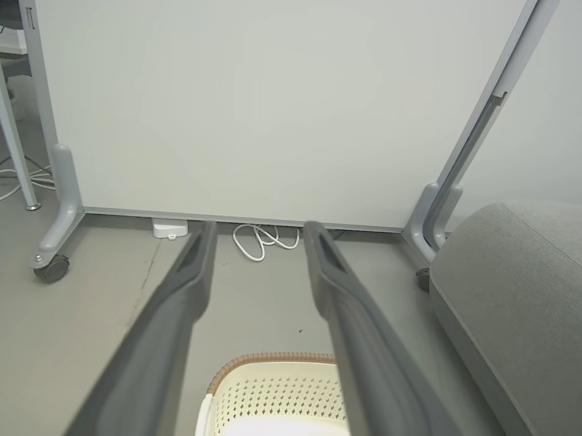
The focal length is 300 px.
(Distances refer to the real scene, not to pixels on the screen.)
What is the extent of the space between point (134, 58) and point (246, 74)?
0.22m

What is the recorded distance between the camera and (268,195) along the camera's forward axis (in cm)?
78.0

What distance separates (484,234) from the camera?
0.58m

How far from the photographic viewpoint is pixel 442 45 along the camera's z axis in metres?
0.63

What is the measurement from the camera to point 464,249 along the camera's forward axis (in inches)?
24.29

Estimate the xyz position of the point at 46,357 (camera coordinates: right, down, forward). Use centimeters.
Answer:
(-42.8, 24.6, 48.2)

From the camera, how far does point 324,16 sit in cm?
56.2

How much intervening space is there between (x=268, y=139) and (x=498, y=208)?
1.608 feet

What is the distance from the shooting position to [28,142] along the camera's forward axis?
107.9 cm

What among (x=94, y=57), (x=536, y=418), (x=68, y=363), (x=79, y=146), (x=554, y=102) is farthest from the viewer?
(x=554, y=102)

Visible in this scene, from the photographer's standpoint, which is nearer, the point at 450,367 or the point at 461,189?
the point at 450,367

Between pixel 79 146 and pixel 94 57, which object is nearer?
pixel 94 57

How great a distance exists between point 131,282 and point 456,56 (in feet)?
2.88

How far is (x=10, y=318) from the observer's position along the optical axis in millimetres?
517

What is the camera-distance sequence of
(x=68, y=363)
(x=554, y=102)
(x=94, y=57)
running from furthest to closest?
(x=554, y=102), (x=94, y=57), (x=68, y=363)

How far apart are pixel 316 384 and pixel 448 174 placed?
2.205ft

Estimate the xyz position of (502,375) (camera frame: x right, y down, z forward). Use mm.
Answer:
(341, 254, 497)

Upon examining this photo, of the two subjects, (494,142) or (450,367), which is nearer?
(450,367)

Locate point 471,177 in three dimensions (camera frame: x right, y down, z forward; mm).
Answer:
(505, -115, 858)

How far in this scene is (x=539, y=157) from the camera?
2.775ft

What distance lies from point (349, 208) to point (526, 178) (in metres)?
0.53

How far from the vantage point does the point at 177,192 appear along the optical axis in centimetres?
72.8

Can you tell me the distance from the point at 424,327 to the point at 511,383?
24.7 cm
